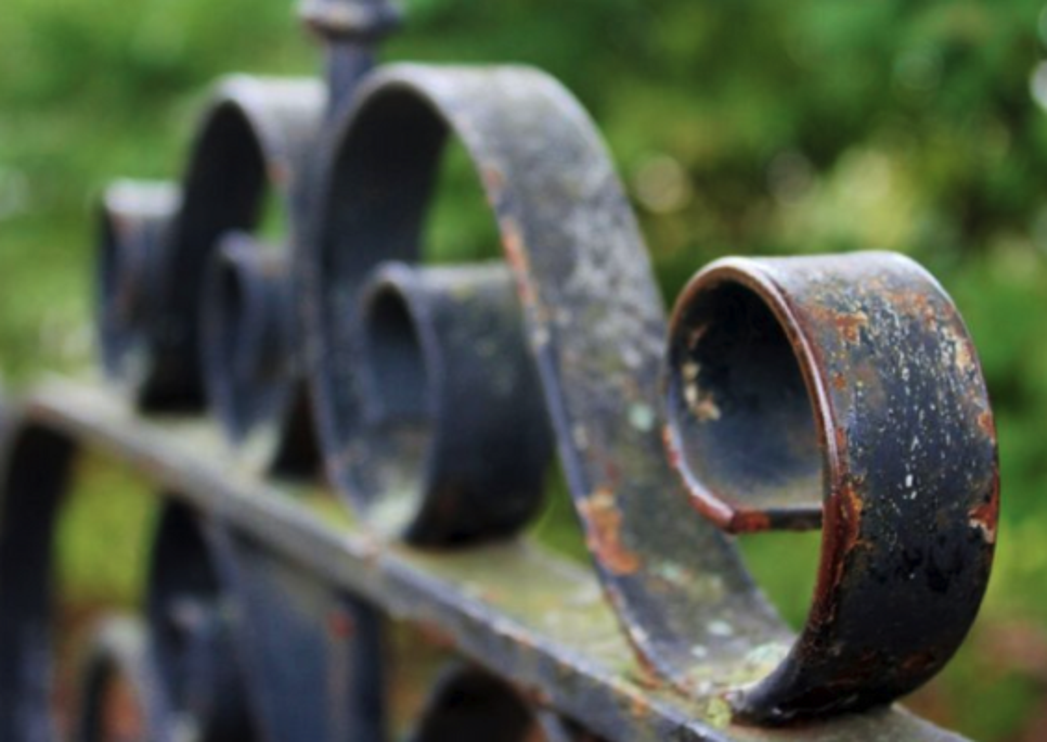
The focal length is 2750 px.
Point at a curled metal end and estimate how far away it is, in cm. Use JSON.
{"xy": [843, 460], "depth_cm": 45.0}
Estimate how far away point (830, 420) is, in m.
0.451
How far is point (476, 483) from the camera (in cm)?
58.4
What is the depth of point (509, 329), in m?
0.591
